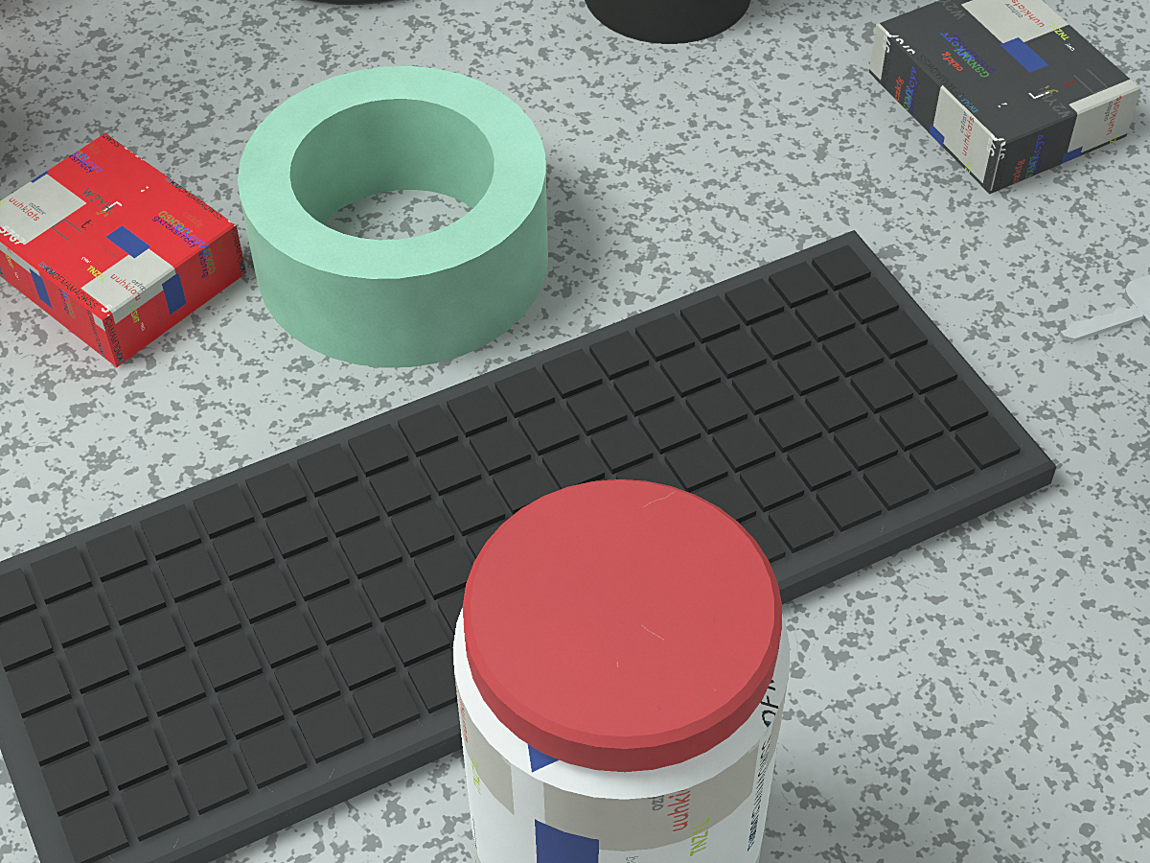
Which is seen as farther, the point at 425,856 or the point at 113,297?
the point at 113,297

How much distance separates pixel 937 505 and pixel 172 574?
0.26m

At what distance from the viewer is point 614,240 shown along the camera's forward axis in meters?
0.72

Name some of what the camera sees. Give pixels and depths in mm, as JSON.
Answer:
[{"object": "keyboard", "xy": [371, 532], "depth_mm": 615}]

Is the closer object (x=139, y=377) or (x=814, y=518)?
(x=814, y=518)

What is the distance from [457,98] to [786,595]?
236mm

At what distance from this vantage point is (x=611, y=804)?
43.1 cm

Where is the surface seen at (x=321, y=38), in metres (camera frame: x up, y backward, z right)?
(0.172, -0.802, -0.111)

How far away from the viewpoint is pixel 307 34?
31.66 inches

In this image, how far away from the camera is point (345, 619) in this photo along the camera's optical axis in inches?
23.37

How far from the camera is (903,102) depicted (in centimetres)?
76.9

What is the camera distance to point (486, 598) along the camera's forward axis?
0.44m

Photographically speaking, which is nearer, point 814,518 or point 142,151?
point 814,518

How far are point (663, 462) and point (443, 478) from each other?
0.251 ft

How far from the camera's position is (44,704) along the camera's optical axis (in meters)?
0.57

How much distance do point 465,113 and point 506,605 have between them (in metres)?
0.31

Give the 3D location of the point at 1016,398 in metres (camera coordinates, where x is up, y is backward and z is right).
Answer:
(0.012, -0.672, 0.162)

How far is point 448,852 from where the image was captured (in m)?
0.56
